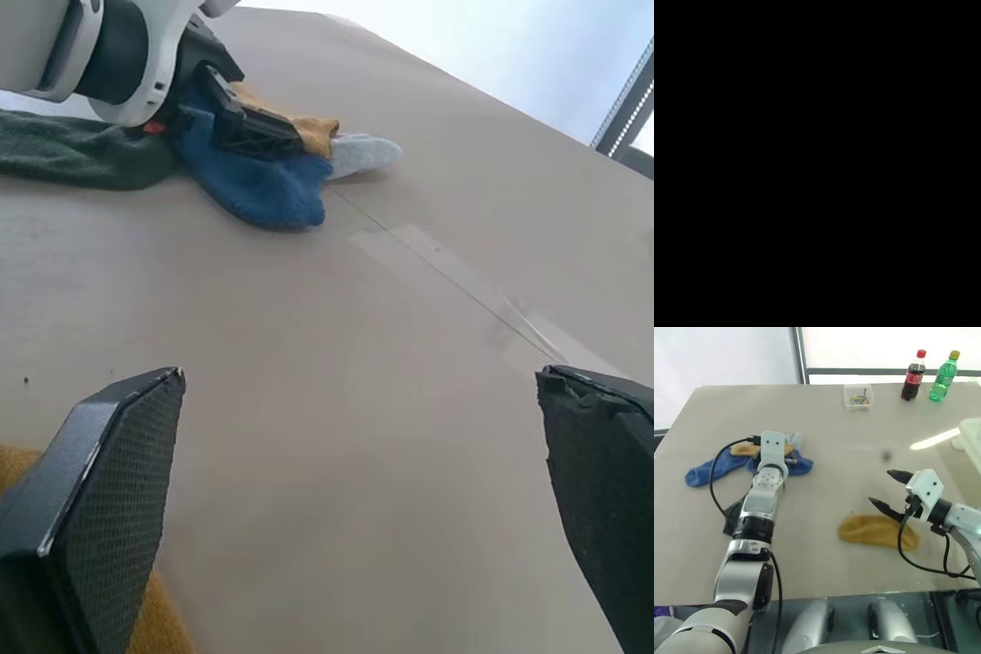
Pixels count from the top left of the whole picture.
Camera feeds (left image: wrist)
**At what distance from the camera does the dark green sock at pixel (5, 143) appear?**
The depth is 29.2 cm.

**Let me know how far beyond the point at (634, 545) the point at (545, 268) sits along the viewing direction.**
29.6 cm, approximately.

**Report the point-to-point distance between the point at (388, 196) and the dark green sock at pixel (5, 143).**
Estimated: 24.4 cm.

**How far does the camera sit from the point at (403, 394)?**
24.0 cm, roughly.

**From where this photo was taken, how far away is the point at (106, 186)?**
Approximately 29.4 cm.

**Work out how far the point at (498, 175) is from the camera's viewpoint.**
Roughly 47.6 cm from the viewpoint.

